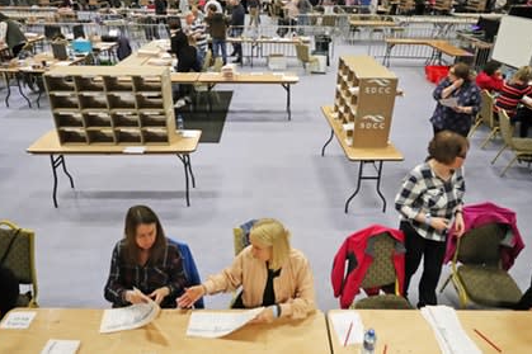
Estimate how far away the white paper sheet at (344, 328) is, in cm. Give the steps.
Opposite edges: (345, 310), (345, 346)
Actual size ≈ 19.3 cm
Size in pixels = 346 - 310 = 36 px
Focal length ≈ 400 px
Depth = focal length · actual size / size in pixels = 400 · 19.3 / 36 = 214.4 cm
